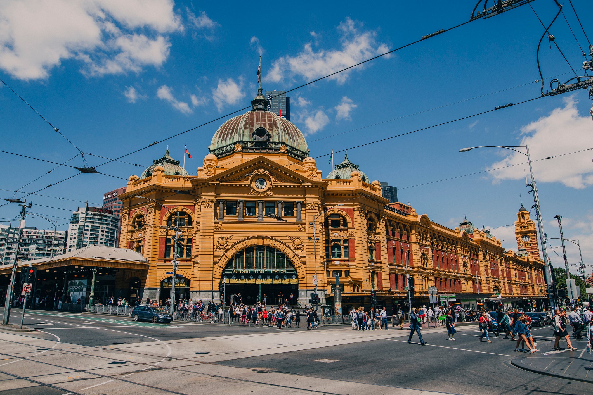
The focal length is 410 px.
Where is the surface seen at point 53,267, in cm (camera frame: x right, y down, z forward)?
(-2625, 754, 4391)

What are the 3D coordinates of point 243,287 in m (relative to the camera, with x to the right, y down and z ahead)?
(-5.93, 10.09, 45.62)

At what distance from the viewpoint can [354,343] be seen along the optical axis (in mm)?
21172

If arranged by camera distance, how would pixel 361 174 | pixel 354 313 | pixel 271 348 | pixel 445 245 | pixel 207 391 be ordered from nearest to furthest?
pixel 207 391 → pixel 271 348 → pixel 354 313 → pixel 361 174 → pixel 445 245

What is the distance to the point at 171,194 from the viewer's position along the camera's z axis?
47.6 m

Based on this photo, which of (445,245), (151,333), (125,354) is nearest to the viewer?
(125,354)

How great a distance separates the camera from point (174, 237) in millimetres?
42375

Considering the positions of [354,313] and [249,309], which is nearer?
[354,313]

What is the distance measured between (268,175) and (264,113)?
12.0 meters

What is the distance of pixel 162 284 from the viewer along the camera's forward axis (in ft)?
151

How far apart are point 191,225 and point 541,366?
39359 millimetres

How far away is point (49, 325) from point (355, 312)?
856 inches

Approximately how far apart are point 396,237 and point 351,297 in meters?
17.7

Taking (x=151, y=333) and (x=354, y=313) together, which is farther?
(x=354, y=313)

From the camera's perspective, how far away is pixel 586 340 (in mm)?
23453

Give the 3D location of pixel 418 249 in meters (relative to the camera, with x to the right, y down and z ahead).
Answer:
(19.60, 8.30, 65.06)

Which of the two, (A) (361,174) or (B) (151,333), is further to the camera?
(A) (361,174)

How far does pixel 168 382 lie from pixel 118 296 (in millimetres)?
42063

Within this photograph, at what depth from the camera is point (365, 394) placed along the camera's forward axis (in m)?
9.86

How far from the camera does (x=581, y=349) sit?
1848 centimetres

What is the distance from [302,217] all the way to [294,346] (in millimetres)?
28682

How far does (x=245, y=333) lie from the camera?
25359 mm

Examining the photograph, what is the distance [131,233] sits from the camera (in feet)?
164
